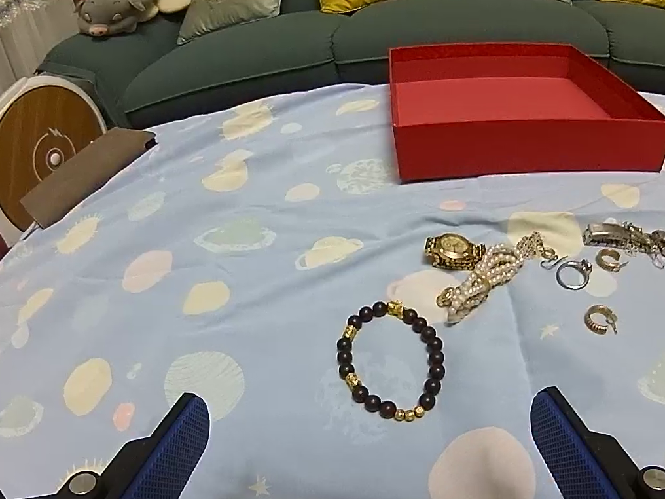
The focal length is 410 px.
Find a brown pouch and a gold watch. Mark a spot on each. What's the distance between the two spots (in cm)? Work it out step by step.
Brown pouch: at (86, 175), depth ≈ 43.6 cm
Gold watch: at (451, 251), depth ≈ 23.8 cm
Difference in the image plane ≈ 45.3 cm
Depth difference = 43.6 - 23.8 = 19.8 cm
Distance = √(difference in the image plane² + depth difference²) = √(45.3² + 19.8²) = 49.4 cm
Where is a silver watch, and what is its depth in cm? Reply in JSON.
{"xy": [641, 240], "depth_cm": 23.0}
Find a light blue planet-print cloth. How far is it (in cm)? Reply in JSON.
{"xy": [239, 302], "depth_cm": 24.6}
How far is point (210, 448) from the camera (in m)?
0.181
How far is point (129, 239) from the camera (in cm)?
32.5
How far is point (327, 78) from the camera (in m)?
0.935
